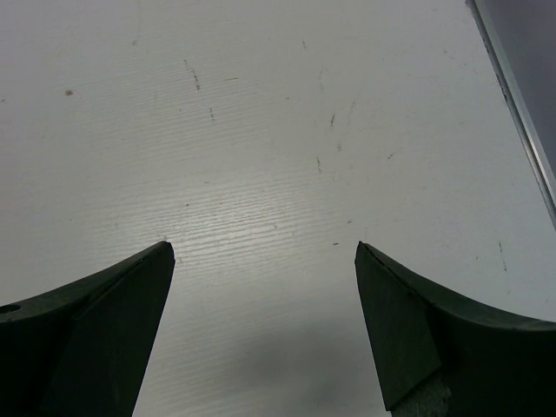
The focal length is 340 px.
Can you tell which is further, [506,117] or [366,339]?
[506,117]

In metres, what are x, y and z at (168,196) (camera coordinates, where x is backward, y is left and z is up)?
(-0.285, 0.092, 0.014)

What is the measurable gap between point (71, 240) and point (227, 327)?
14.6 cm

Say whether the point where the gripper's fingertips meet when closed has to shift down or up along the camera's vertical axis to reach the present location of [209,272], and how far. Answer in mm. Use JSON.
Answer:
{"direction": "down", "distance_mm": 31}

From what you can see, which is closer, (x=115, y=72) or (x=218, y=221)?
(x=218, y=221)

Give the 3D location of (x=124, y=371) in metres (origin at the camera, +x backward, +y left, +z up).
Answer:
(-0.102, 0.047, -0.048)

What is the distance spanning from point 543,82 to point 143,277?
1.293 ft

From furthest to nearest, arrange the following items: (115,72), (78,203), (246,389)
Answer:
(115,72) → (78,203) → (246,389)

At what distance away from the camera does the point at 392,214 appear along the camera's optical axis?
0.953 ft

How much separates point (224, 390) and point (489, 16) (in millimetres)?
430

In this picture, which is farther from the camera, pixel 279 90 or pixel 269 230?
pixel 279 90

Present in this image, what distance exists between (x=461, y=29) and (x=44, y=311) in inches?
15.72

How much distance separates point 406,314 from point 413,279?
1.2 cm

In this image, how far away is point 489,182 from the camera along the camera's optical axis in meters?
0.299

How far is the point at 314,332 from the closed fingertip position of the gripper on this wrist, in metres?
0.147

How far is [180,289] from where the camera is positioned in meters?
0.271

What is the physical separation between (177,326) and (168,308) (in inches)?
0.61

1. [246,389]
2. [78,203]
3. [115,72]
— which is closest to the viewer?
[246,389]

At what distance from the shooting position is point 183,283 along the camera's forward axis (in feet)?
0.894

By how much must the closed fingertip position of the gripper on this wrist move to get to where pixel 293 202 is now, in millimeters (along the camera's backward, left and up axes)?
(-139, -19, 26)

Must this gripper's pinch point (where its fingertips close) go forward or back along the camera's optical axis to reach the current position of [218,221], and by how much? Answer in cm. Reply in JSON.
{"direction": "forward", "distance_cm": 13.3}

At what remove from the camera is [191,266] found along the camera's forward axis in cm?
27.5

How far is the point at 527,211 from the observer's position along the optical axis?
0.296 m

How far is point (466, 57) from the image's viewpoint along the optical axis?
323 millimetres

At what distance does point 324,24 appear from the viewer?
0.323 meters

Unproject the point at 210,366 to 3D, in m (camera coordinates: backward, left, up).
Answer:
(-0.262, 0.052, -0.118)

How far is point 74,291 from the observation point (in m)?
0.088
